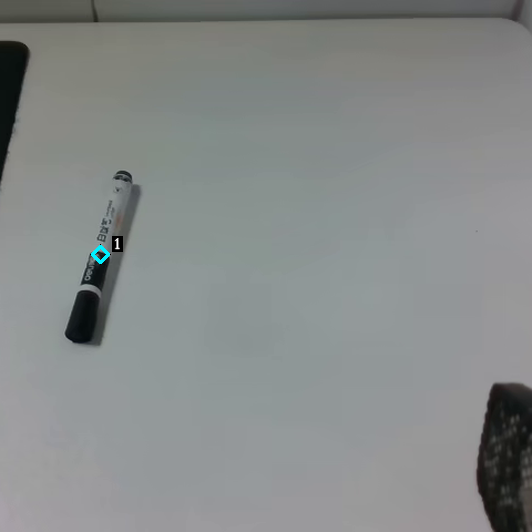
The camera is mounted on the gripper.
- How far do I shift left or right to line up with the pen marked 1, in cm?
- Left: 6.8 centimeters
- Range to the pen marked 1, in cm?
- 44.3 centimeters
